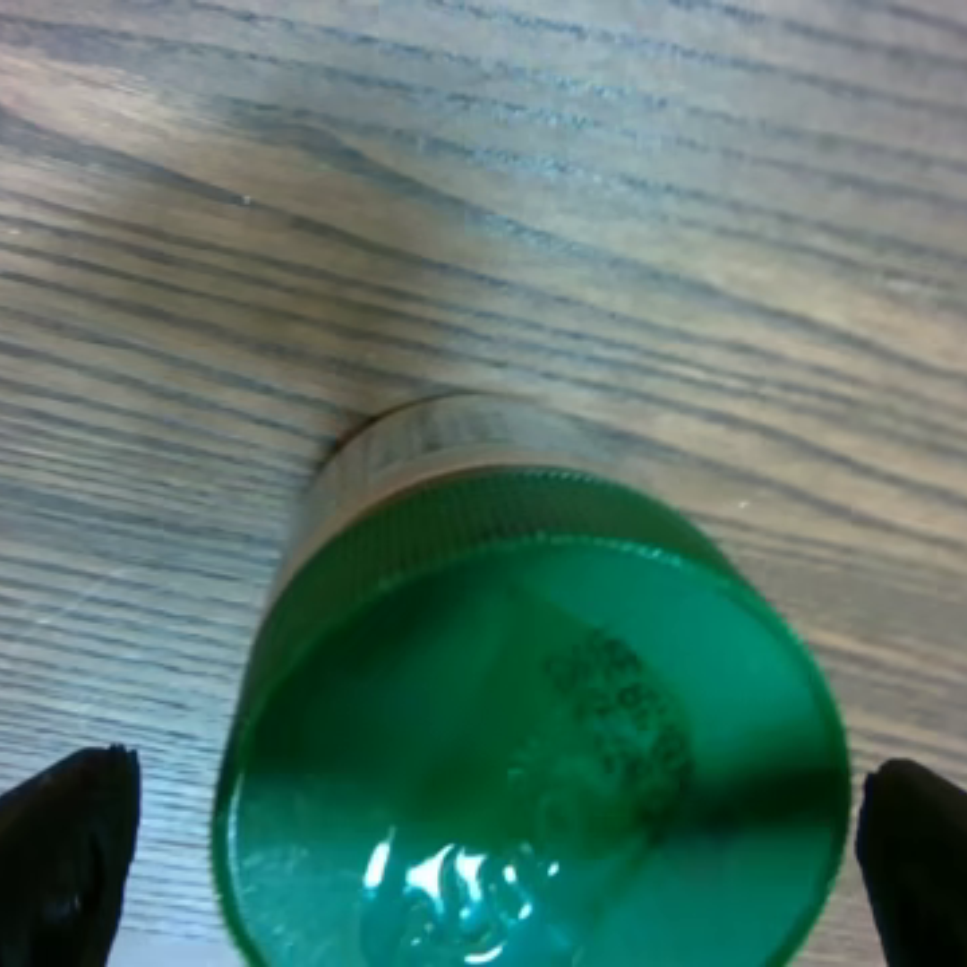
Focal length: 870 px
**Tell me how far the end effector's fingertips are from the round container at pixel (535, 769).**
2.0 cm.

